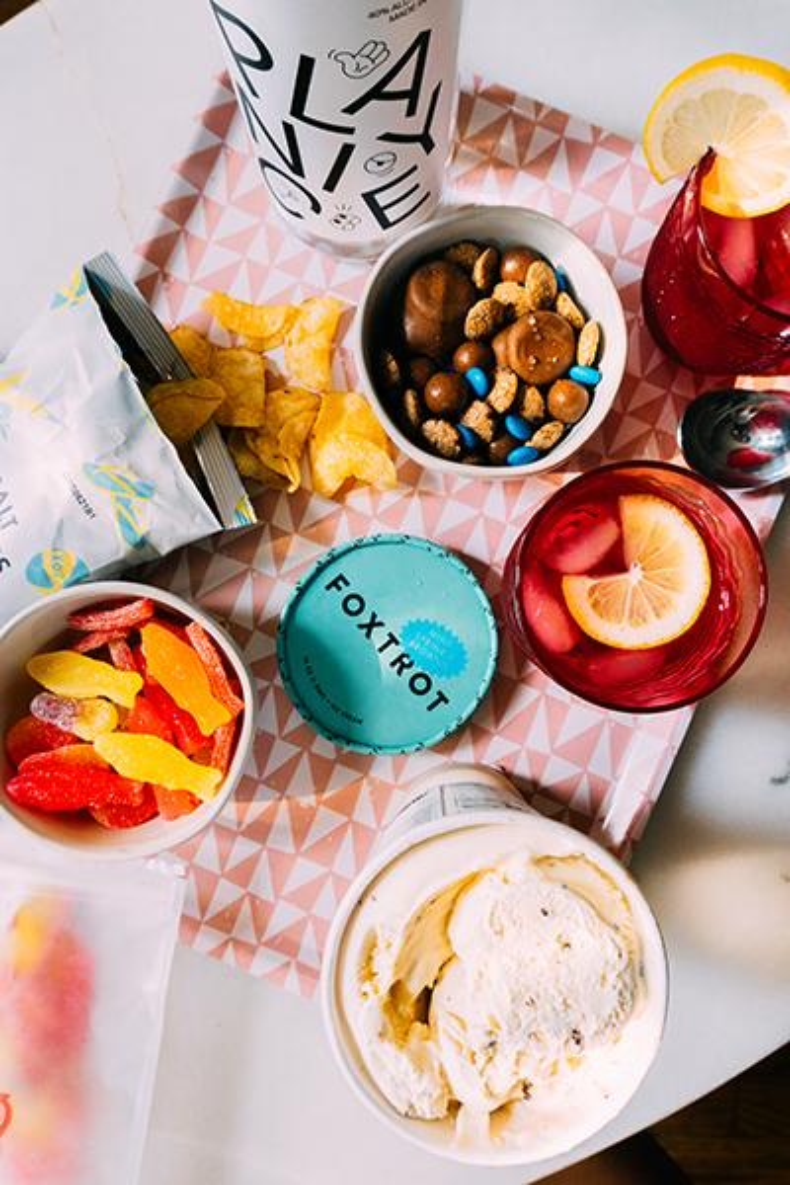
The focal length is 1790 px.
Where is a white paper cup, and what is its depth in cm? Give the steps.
Pixel: (546, 836)
Edge pixels: (471, 765), (498, 1164)
Apparent size = √((498 − 471)² + (1164 − 765)²) = 400 px
Real size ≈ 13.0 cm
Distance from the camera = focal length × real size ÷ apparent size = 1790 × 13.0 ÷ 400 = 58.2 cm
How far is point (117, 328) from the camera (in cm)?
63.8
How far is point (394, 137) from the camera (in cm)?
59.3
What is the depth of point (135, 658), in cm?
64.0
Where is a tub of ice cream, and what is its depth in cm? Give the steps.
Pixel: (492, 976)
Edge pixels: (449, 767), (528, 1162)
Apparent size = √((528 − 449)² + (1162 − 767)²) = 403 px
Real size ≈ 13.1 cm
Distance from the camera = focal length × real size ÷ apparent size = 1790 × 13.1 ÷ 403 = 58.2 cm
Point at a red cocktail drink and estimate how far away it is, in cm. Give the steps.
Pixel: (636, 587)
Edge pixels: (502, 593), (765, 581)
Apparent size = √((765 − 502)² + (593 − 581)²) = 263 px
Real size ≈ 9.2 cm
Distance from the camera = focal length × real size ÷ apparent size = 1790 × 9.2 ÷ 263 = 62.6 cm
